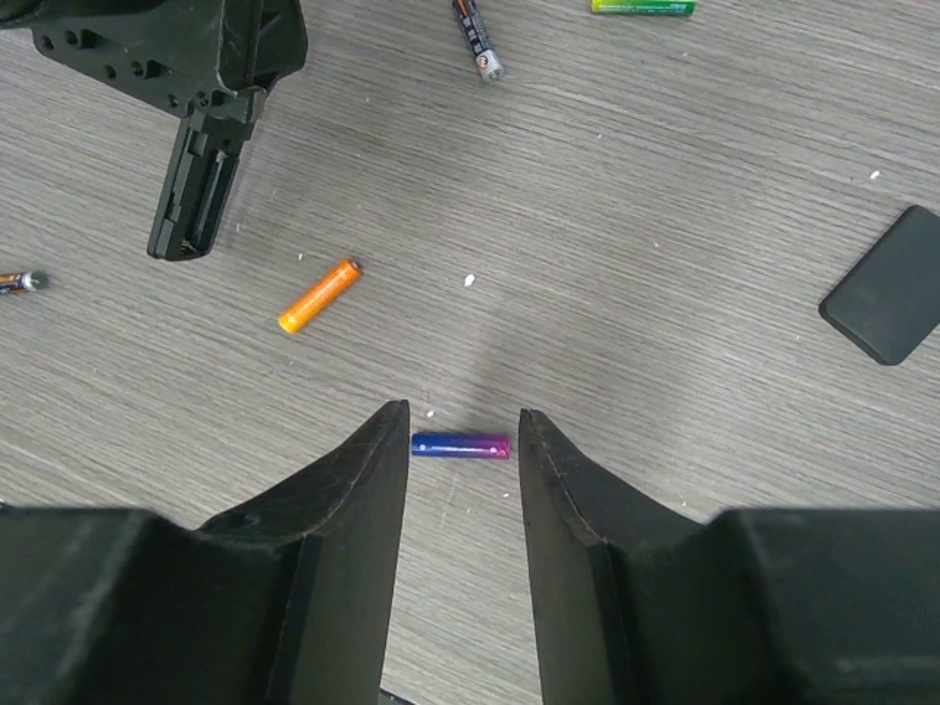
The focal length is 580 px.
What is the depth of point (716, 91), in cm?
24.1
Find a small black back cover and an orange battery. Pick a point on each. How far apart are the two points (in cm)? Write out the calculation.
Small black back cover: pixel (883, 307), depth ≈ 22.9 cm
Orange battery: pixel (325, 293), depth ≈ 25.8 cm
Gap in the image plane ≈ 23.1 cm
Depth gap = 25.8 − 22.9 = 2.9 cm
Distance = √(gap in the image plane² + depth gap²) = √(23.1² + 2.9²) = 23.3 cm
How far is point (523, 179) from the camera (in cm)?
25.3
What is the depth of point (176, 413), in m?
0.276
